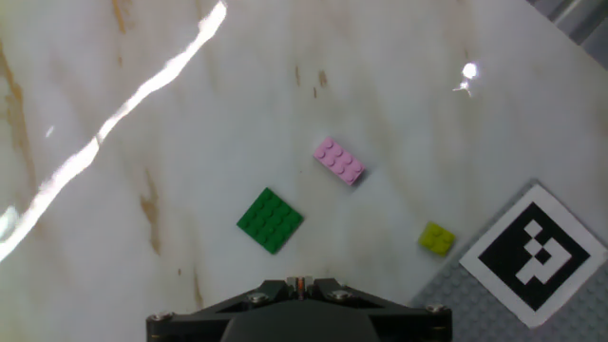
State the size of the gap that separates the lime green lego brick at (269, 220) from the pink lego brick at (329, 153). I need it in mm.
~35 mm
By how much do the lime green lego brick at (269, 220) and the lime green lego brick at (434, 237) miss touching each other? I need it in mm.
~76 mm
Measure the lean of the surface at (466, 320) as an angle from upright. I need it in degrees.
~89 degrees
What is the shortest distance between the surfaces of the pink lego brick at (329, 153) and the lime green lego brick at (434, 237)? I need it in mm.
~53 mm
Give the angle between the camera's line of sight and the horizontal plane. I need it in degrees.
~87 degrees
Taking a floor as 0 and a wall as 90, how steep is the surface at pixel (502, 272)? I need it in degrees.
~1 degree
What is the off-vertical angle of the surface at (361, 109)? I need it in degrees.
~90 degrees
